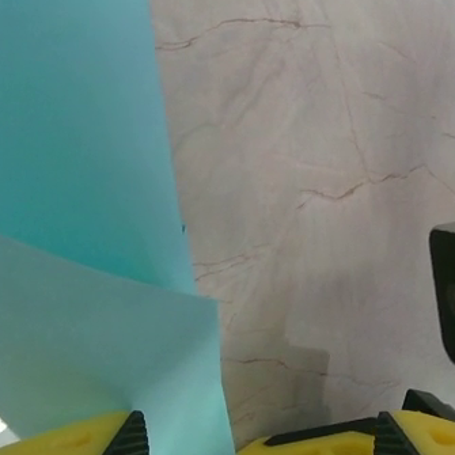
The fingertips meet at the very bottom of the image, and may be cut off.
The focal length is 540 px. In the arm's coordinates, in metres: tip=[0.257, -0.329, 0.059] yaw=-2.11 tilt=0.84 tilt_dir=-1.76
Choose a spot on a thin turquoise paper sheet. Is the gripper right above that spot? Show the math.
Thin turquoise paper sheet: at (6, 207)
Where the gripper would land: (153, 382)
Gap right in the image ≈ -0.024 m
Gap up in the image ≈ 0.039 m
Image right, in the arm's axes = (cos(yaw), sin(yaw)) = (cos(-2.11), sin(-2.11)) = (-0.513, -0.858)
Image up, in the arm's axes = (-sin(yaw), cos(yaw)) = (0.858, -0.513)
Move = gap right × image right + gap up × image up = -0.024 × (-0.513, -0.858) + 0.039 × (0.858, -0.513) = (0.046, 0.001) m
Goal = tip + move = (0.257, -0.329) + (0.046, 0.001) = (0.303, -0.328) m
Distance to move = √(0.046² + 0.001²) = 0.046 m
Lined up (within 0.02 m)? 0.046 ≥ 0.02, so no
